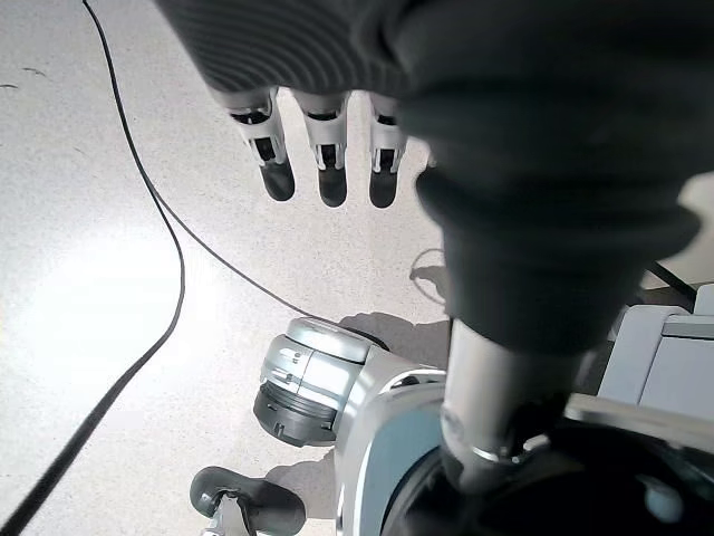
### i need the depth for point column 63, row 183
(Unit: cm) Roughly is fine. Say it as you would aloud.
fifty-two centimetres

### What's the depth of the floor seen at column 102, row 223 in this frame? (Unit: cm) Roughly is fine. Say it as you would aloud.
fifty-three centimetres

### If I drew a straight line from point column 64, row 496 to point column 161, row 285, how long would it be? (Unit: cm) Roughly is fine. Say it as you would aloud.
thirty-five centimetres

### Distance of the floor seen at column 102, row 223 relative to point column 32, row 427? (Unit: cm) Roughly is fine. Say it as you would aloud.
thirty-two centimetres

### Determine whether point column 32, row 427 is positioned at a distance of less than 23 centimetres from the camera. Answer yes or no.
no

